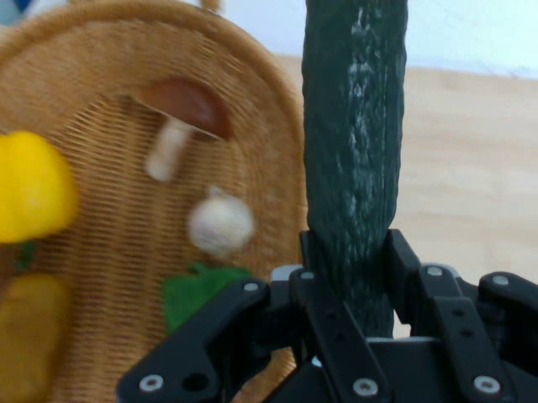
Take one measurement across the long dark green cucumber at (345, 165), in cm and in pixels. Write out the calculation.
Actual span ≈ 3.3 cm
Edges: (305, 164), (399, 168)
Span in pixels = √((399 − 305)² + (168 − 164)²) = 94 px
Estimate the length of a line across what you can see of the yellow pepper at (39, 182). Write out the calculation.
Actual span ≈ 7.1 cm
Edges: (39, 136), (39, 238)
Span in pixels = 238 − 136 = 102 px
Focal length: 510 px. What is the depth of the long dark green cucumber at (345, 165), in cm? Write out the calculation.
Depth = focal length × actual span ÷ span in pixels = 510 × 3.3 ÷ 94 = 17.9 cm
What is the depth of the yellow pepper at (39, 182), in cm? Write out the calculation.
Depth = focal length × actual span ÷ span in pixels = 510 × 7.1 ÷ 102 = 35.5 cm
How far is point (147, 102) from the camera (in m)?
0.365
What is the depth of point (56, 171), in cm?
35.4
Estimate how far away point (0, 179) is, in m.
0.335
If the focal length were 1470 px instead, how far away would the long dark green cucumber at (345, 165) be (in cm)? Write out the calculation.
Depth = focal length × actual span ÷ span in pixels = 1470 × 3.3 ÷ 94 = 51.6 cm
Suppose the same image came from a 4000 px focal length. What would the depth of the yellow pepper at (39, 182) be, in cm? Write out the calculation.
Depth = focal length × actual span ÷ span in pixels = 4000 × 7.1 ÷ 102 = 278.4 cm
